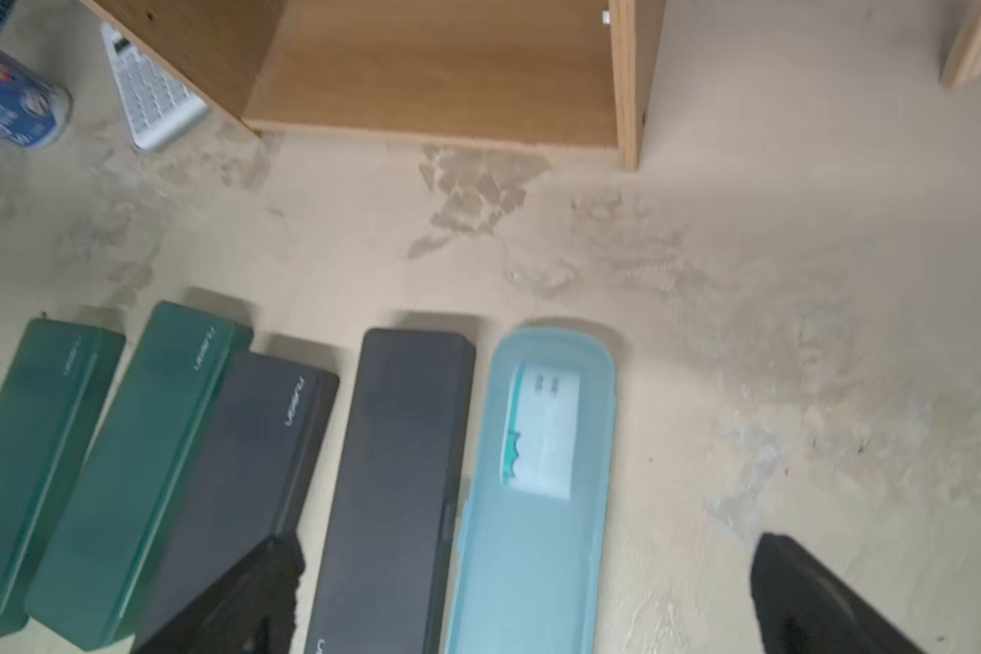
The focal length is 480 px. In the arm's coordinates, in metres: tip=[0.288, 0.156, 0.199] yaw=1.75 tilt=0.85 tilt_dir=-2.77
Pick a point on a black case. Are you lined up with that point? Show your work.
Black case: at (390, 498)
Spot straight below the gripper: (596, 520)
Error right in the picture ~ -0.116 m
Error up in the picture ~ 0.009 m
Picture right, in the arm's axes = (cos(yaw), sin(yaw)) = (cos(1.75), sin(1.75)) = (-0.178, 0.984)
Picture up, in the arm's axes = (-sin(yaw), cos(yaw)) = (-0.984, -0.178)
Move = error right * picture right + error up * picture up = -0.116 * (-0.178, 0.984) + 0.009 * (-0.984, -0.178) = (0.012, -0.116) m
Target = tip + move = (0.288, 0.156) + (0.012, -0.116) = (0.300, 0.040) m
Distance to move = sqrt(0.012**2 + (-0.116)**2) = 0.117 m
Lined up (within 0.02 m)? 0.117 >= 0.02, so no
